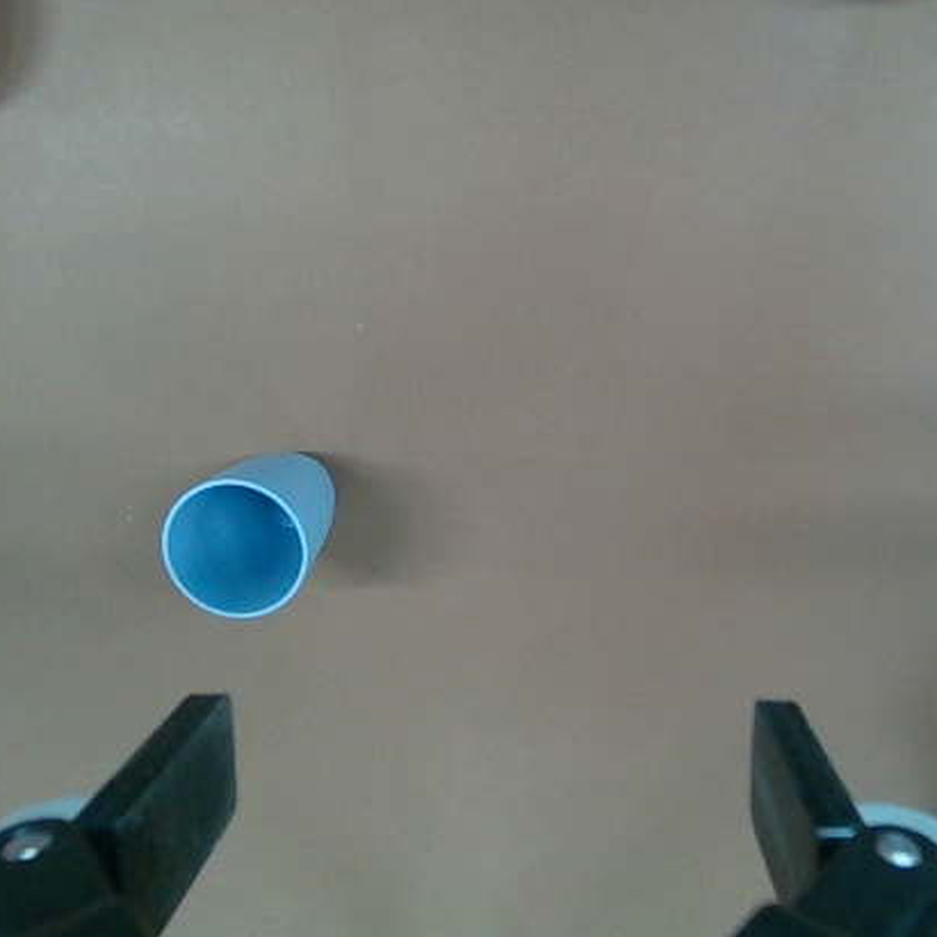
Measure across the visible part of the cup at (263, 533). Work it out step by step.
True span: about 10.1 cm
Endpoints: (174, 578), (333, 498)
Apparent span = sqrt((333 - 174)^2 + (578 - 498)^2) = 178 px
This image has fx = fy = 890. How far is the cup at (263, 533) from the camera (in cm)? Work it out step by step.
Depth = focal length * true span / apparent span = 890 * 10.1 / 178 = 50.5 cm
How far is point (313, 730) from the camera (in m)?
0.602
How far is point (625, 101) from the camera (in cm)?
51.7
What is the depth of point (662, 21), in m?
0.508
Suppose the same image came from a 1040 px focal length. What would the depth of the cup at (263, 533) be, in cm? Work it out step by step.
Depth = focal length * true span / apparent span = 1040 * 10.1 / 178 = 59.0 cm
